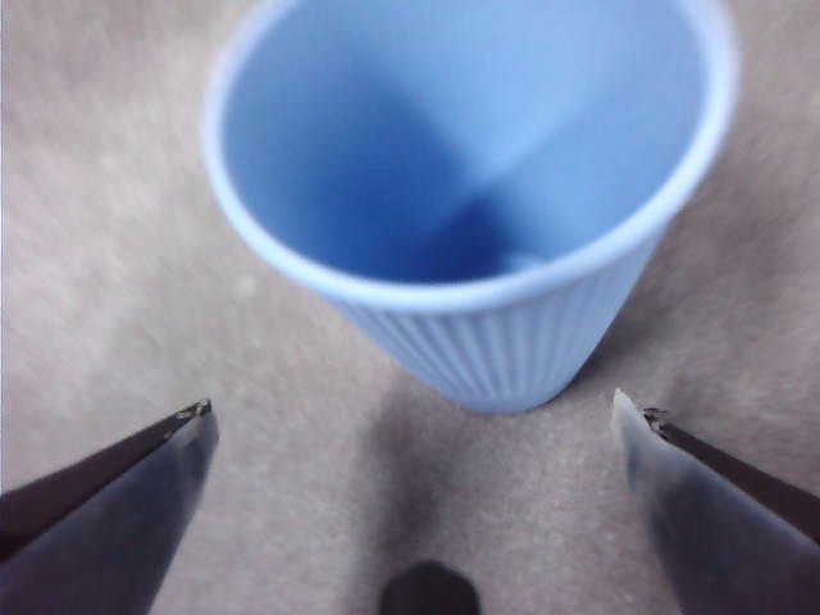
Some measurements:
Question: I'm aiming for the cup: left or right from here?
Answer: right

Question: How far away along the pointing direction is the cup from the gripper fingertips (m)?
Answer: 0.041 meters

